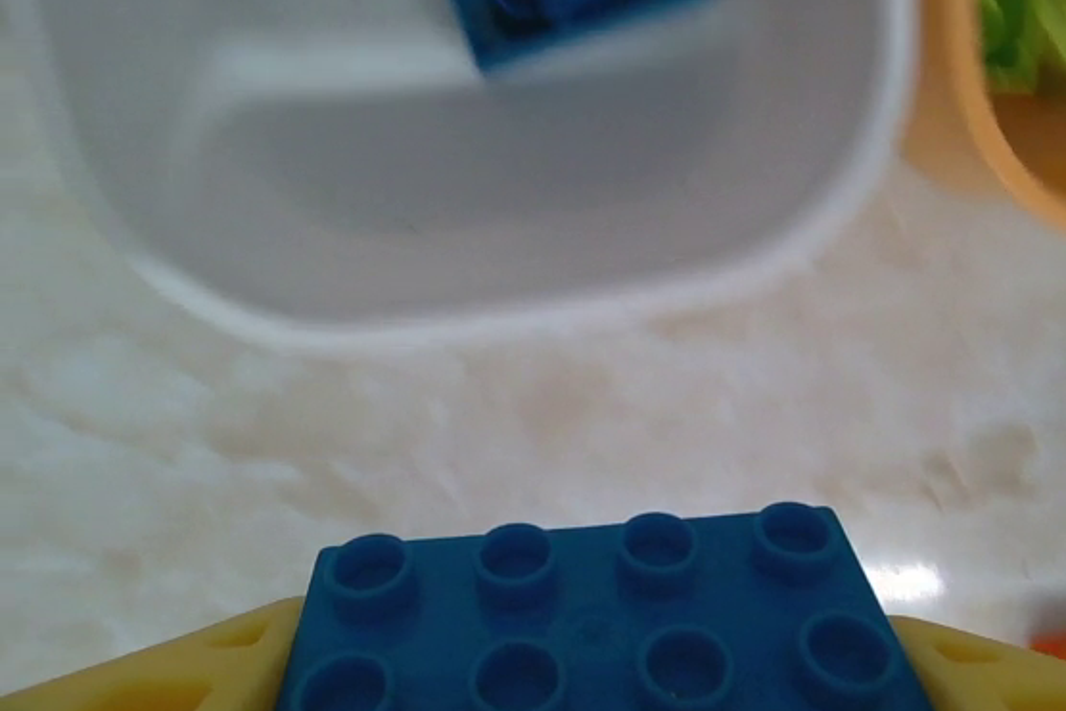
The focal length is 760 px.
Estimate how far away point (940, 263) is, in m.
0.228
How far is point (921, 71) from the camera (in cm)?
16.3
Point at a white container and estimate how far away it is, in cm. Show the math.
Pixel: (842, 196)
Endpoints: (48, 132), (896, 132)
Apparent size = 896 - 48 = 848 px
True size ≈ 15.9 cm
Depth = focal length · true size / apparent size = 760 · 15.9 / 848 = 14.2 cm
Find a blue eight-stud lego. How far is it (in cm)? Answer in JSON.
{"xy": [614, 665], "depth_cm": 7.9}
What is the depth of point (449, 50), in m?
0.196
